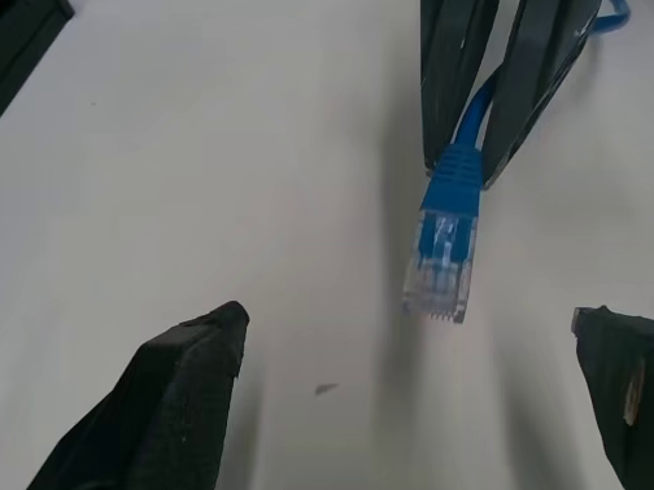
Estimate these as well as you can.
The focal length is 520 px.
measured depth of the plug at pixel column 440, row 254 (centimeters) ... 10
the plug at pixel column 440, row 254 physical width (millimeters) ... 11
